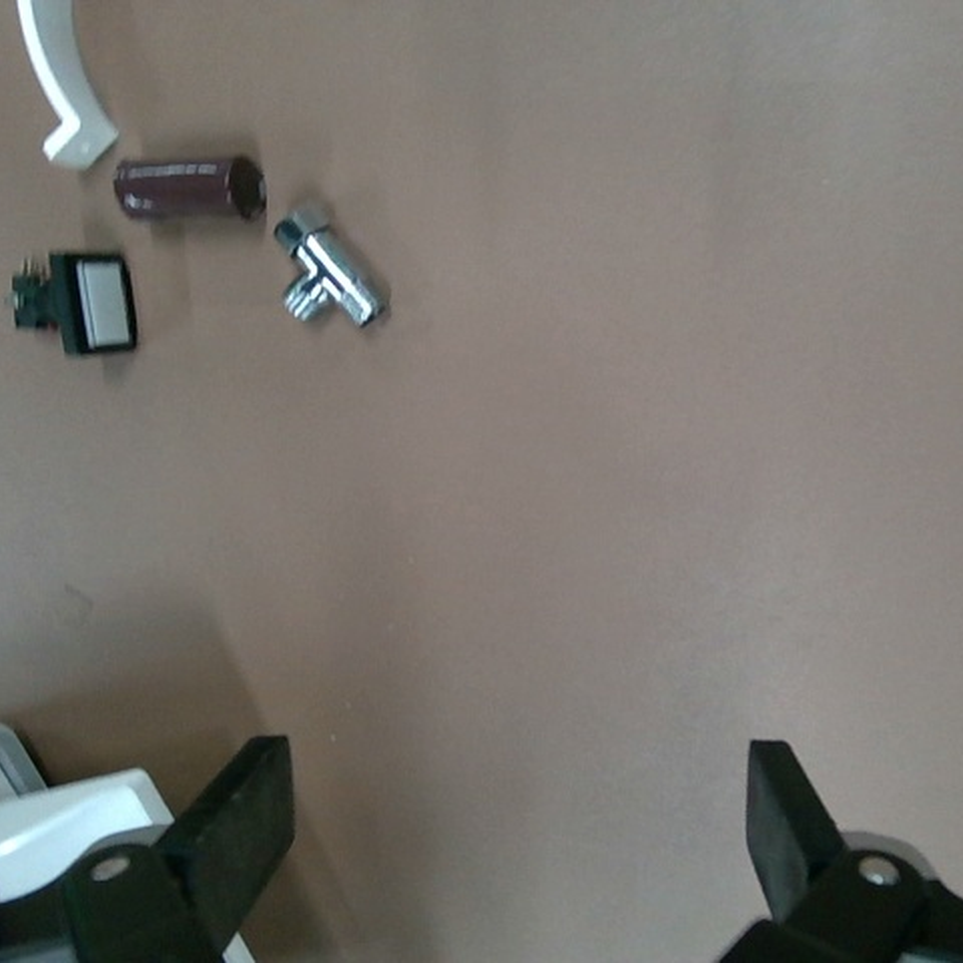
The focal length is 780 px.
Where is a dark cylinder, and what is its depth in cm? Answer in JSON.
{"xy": [187, 183], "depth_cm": 35.1}
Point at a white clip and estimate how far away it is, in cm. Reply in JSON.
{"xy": [57, 83], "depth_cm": 35.4}
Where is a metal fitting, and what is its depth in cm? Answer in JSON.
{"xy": [328, 275], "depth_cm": 36.0}
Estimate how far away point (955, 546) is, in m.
0.355
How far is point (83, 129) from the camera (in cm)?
36.2
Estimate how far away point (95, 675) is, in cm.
47.2
